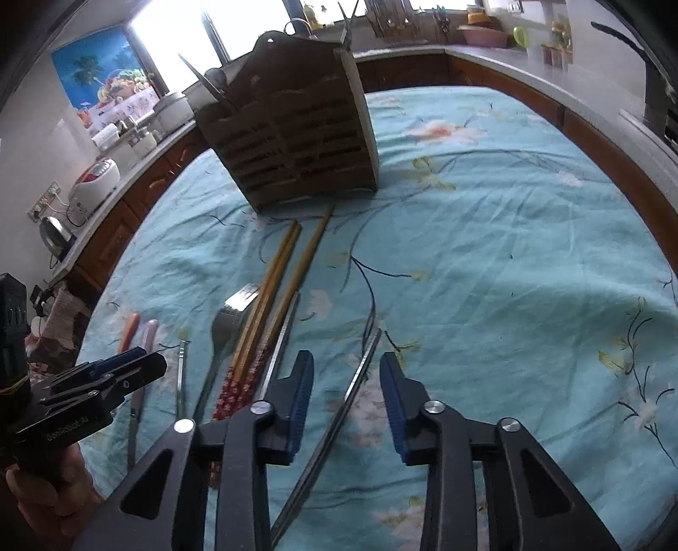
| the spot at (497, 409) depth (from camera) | 10.6 centimeters. |
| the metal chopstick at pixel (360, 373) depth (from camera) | 14.1 centimeters. |
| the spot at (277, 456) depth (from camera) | 6.1 centimeters. |
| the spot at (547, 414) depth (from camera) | 9.3 centimeters. |
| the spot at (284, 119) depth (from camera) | 18.3 centimeters. |
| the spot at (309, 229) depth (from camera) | 22.6 centimeters. |
